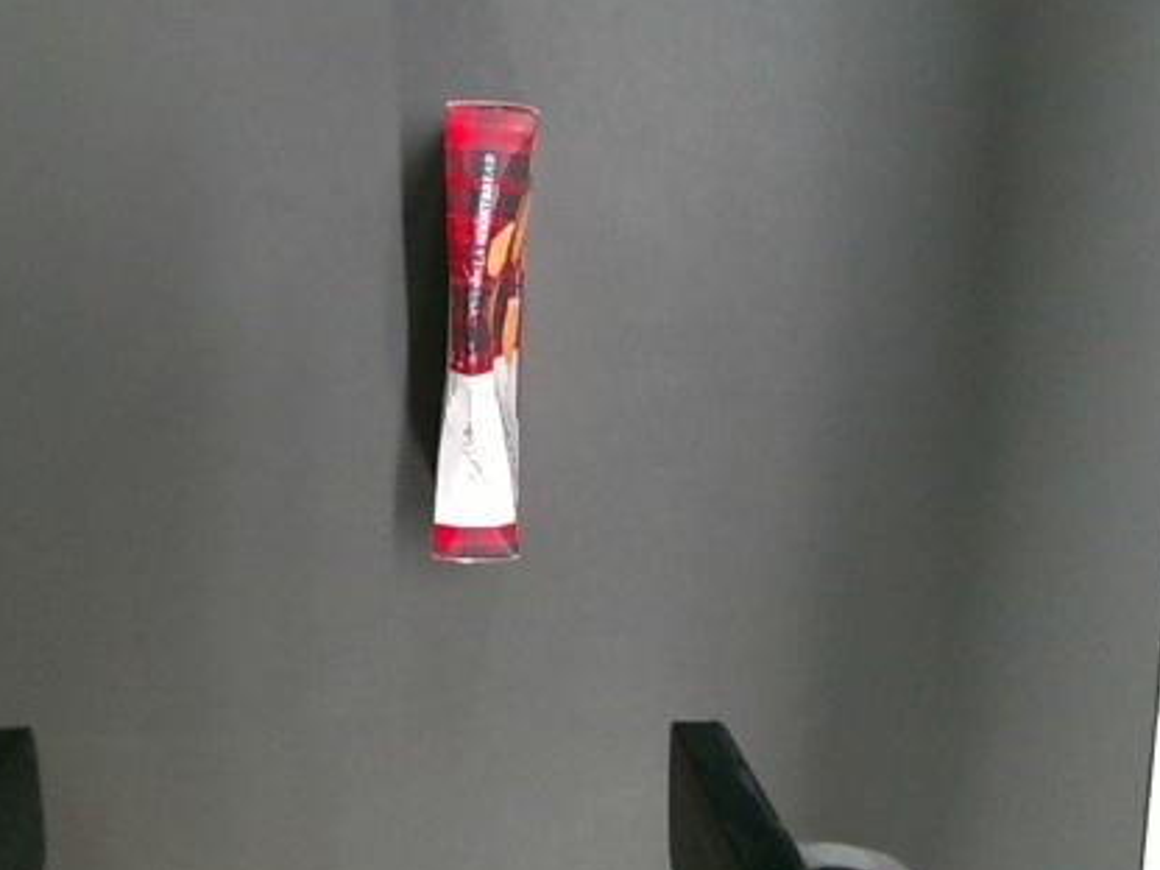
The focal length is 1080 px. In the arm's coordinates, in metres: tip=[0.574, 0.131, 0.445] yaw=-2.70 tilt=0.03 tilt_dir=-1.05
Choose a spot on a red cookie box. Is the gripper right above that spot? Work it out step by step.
Red cookie box: pixel (481, 330)
Where the gripper would land: (402, 373)
Offset right in the picture ≈ 0.038 m
Offset up in the picture ≈ 0.033 m
Picture right, in the arm's axes = (cos(yaw), sin(yaw)) = (cos(-2.70), sin(-2.70)) = (-0.904, -0.427)
Picture up, in the arm's axes = (-sin(yaw), cos(yaw)) = (0.427, -0.904)
Move = offset right · picture right + offset up · picture up = 0.038 · (-0.904, -0.427) + 0.033 · (0.427, -0.904) = (-0.020, -0.046) m
New position = tip + move = (0.574, 0.131) + (-0.020, -0.046) = (0.554, 0.085) m
Length of the move = √((-0.020)² + (-0.046)²) = 0.050 m
Lined up (within 0.02 m)? 0.050 ≥ 0.02, so no
